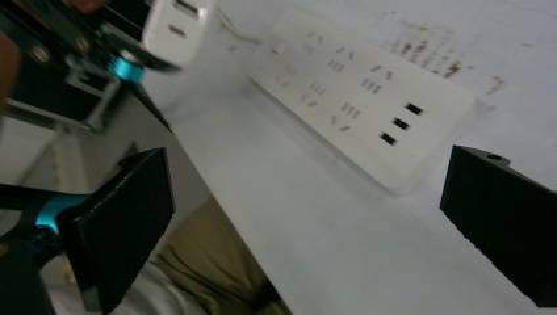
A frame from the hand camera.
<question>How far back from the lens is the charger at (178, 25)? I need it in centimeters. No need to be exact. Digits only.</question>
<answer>14</answer>
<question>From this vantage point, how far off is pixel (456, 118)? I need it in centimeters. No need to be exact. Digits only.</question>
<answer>19</answer>
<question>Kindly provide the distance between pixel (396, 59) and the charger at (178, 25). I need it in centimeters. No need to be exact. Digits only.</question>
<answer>17</answer>
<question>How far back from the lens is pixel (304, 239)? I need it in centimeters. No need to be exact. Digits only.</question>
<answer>25</answer>
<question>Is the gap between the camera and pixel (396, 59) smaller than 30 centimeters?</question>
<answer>yes</answer>
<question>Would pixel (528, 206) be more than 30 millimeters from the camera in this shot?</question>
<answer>yes</answer>
